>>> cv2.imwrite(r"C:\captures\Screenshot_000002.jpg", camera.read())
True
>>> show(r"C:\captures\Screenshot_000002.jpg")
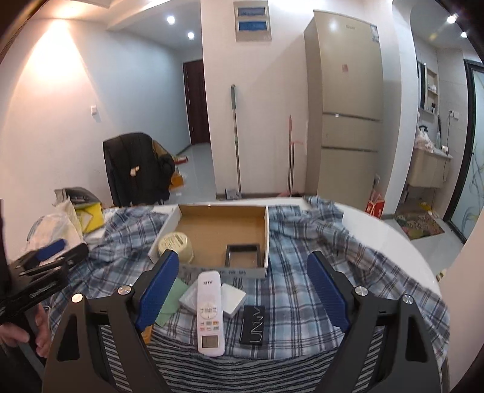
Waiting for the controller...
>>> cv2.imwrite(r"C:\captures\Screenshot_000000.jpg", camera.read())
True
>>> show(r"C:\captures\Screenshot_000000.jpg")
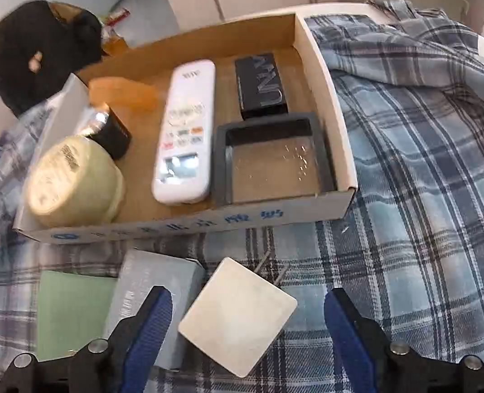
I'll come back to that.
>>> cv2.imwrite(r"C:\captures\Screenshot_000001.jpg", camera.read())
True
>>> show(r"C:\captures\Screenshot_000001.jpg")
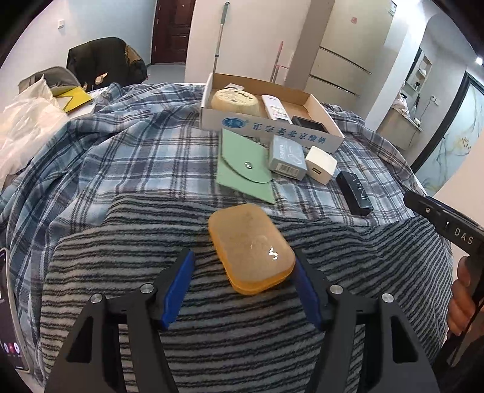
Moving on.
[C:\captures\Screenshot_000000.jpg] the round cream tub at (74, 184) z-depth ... 16 cm.
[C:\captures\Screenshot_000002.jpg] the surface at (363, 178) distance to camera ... 128 cm.
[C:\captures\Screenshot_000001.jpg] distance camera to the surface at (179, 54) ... 288 cm.
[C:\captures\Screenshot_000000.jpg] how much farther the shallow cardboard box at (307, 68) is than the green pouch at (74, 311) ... 6 cm.
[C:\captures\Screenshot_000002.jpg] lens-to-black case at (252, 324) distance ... 24 cm.
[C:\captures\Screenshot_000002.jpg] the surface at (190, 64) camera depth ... 340 cm.
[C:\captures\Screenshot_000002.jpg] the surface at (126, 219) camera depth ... 50 cm.
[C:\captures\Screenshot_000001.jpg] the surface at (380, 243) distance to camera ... 17 cm.
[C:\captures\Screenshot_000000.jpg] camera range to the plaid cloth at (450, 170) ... 16 cm.
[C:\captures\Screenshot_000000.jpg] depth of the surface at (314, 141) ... 17 cm.
